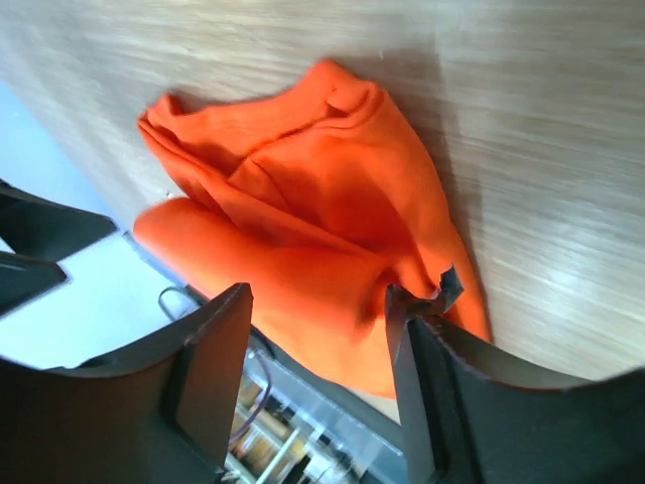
the point at (520, 35)/the point at (205, 254) farther from lens: the point at (205, 254)
the point at (572, 135) camera distance: 104 millimeters
which farther the point at (363, 124) or the point at (327, 246): the point at (327, 246)
est. distance the point at (327, 246) to the point at (347, 22): 96 millimeters
the point at (424, 429) or the point at (347, 22) nearer camera: the point at (424, 429)
